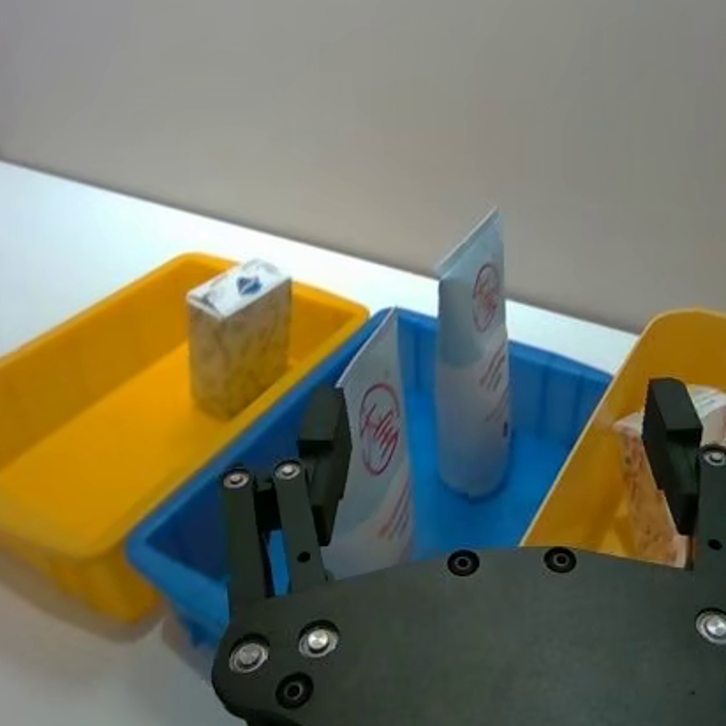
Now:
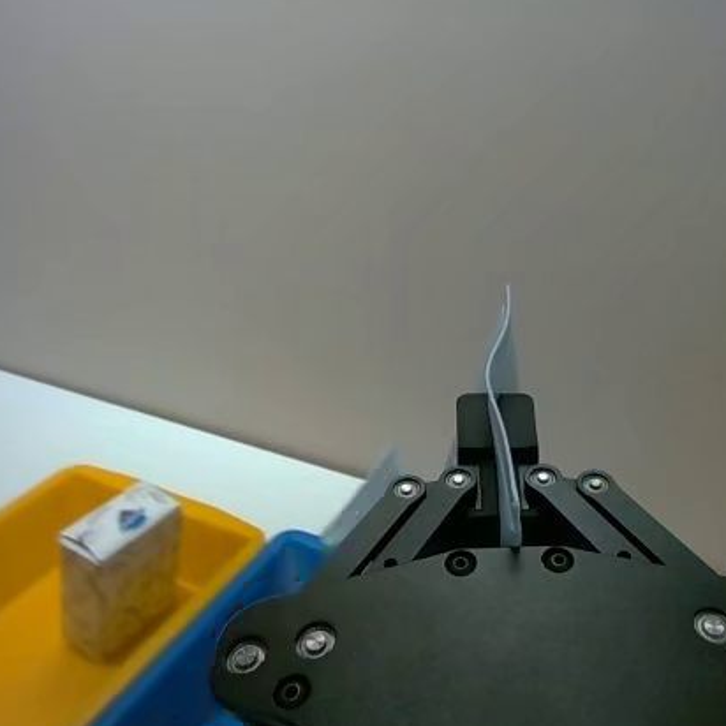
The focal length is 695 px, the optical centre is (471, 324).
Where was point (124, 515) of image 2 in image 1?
[241, 281]
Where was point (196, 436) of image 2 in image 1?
[291, 246]
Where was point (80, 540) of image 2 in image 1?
[205, 298]
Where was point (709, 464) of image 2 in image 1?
out of view
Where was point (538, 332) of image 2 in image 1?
[636, 118]
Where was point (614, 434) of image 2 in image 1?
[709, 226]
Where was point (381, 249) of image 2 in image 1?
[474, 35]
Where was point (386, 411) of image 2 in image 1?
[477, 213]
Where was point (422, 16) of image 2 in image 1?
out of view
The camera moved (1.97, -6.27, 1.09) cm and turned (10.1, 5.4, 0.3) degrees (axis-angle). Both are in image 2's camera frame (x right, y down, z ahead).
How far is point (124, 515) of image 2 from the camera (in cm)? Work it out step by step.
In image 1: (241, 281)
Lens distortion: small
With the camera's turn undone = (241, 281) rotated by (-10.1, -5.4, -0.3) degrees = (164, 406)
Disparity in y = 406 - 515 = -109 px
Pixels from centre = 406 - 324 = 82 px
Depth = (focal length · move down - pixels from centre · move ahead) / disparity = (695 · (-6.27) - 82 · 1.09) / (-109) = (-4357.65 - 89.38) / (-109) = -4447.03 / (-109) = 40.8 cm
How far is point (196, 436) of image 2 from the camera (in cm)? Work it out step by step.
In image 1: (291, 246)
Lens distortion: small
With the camera's turn undone = (291, 246) rotated by (-10.1, -5.4, -0.3) degrees = (220, 370)
Disparity in y = 370 - 436 = -66 px
Pixels from centre = 370 - 324 = 46 px
Depth = (focal length · move down - pixels from centre · move ahead) / disparity = (695 · (-6.27) - 46 · 1.09) / (-66) = (-4357.65 - 50.14) / (-66) = -4407.79 / (-66) = 66.8 cm
